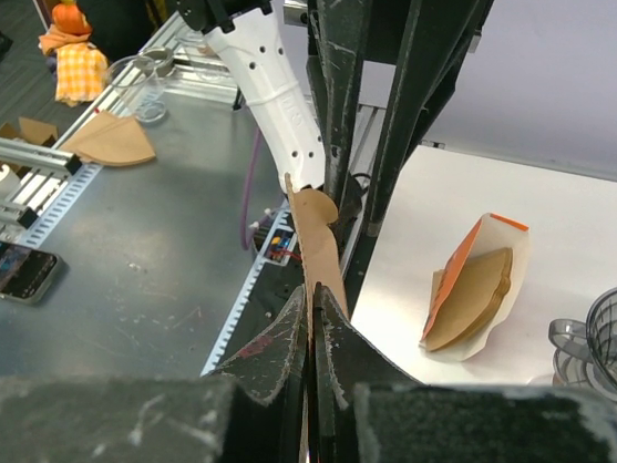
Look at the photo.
Query: Please tell me the depth of the spot at pixel 556,6 as seen from the camera.
(a) 168.2 cm
(b) 56.0 cm
(c) 291.5 cm
(d) 97.1 cm
Result: b
Query: Need the farther of the spot at pixel 20,304 and the spot at pixel 309,140 from the camera.
(a) the spot at pixel 309,140
(b) the spot at pixel 20,304
Result: b
Query: which of the spot at pixel 419,212 and the spot at pixel 263,104 does the camera see from farther away
(a) the spot at pixel 263,104
(b) the spot at pixel 419,212
Result: b
Query: Looking at this photo, what's the depth of the spot at pixel 479,136?
(a) 75.9 cm
(b) 162.9 cm
Result: a
Query: Depth of the spot at pixel 567,117 from the viewer?
(a) 114.0 cm
(b) 67.2 cm
(c) 193.5 cm
Result: b
